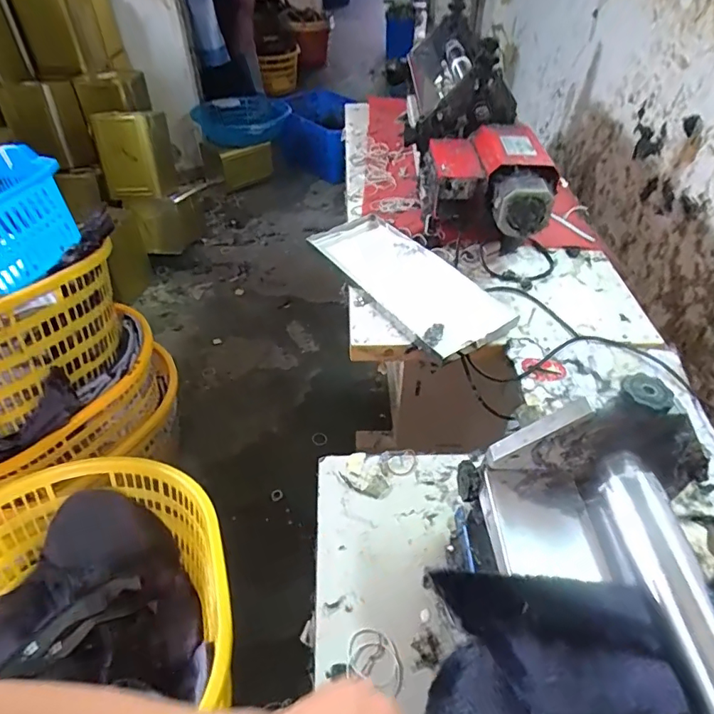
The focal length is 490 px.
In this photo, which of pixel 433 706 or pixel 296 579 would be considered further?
pixel 296 579

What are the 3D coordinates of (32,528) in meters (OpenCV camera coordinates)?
(-0.605, 0.320, 0.920)

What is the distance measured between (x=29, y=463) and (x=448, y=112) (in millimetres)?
1171

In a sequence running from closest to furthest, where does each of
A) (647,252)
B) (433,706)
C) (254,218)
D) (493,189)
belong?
1. (433,706)
2. (493,189)
3. (647,252)
4. (254,218)

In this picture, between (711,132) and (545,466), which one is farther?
(711,132)

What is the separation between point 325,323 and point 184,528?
1.178m

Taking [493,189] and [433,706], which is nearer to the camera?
[433,706]

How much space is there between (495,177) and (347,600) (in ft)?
2.486

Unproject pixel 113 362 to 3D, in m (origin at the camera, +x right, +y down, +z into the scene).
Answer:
(-0.586, 0.013, 1.189)

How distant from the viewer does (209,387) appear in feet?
5.871

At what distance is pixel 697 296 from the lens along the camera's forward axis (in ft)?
3.537

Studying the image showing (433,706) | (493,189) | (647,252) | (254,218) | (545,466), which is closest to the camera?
(433,706)

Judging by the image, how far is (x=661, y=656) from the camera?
380 millimetres

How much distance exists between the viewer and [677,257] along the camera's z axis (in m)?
1.151

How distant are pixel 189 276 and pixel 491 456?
6.453 feet

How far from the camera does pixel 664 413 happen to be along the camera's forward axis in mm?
435

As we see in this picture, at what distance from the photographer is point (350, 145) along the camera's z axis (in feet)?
4.797

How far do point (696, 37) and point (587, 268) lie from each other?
0.603 m

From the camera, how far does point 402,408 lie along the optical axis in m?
1.325

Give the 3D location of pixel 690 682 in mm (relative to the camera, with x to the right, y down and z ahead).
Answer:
(246, 240, 365)

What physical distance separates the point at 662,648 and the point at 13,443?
1131mm

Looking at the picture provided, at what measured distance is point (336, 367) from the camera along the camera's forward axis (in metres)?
1.834

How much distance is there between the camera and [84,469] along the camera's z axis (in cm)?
93.9
